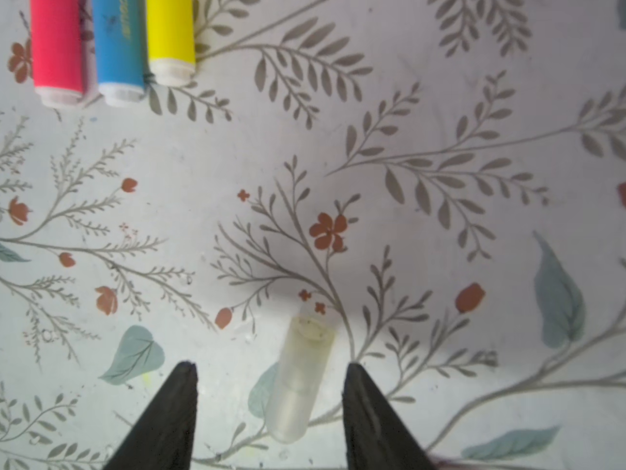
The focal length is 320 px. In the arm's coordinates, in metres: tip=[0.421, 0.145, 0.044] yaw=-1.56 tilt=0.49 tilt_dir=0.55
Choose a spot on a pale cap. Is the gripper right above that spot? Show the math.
Pale cap: at (300, 382)
Where the gripper would land: (284, 342)
Offset right in the image ≈ 0.007 m
Offset up in the image ≈ -0.011 m
Image right, in the arm's axes = (cos(yaw), sin(yaw)) = (cos(-1.56), sin(-1.56)) = (0.011, -1.000)
Image up, in the arm's axes = (-sin(yaw), cos(yaw)) = (1.000, 0.011)
Move = offset right × image right + offset up × image up = 0.007 × (0.011, -1.000) + (-0.011) × (1.000, 0.011) = (-0.011, -0.007) m
Target = tip + move = (0.421, 0.145) + (-0.011, -0.007) = (0.410, 0.138) m
Length of the move = √((-0.011)² + (-0.007)²) = 0.013 m
Lined up (within 0.02 m)? 0.013 < 0.02, so yes
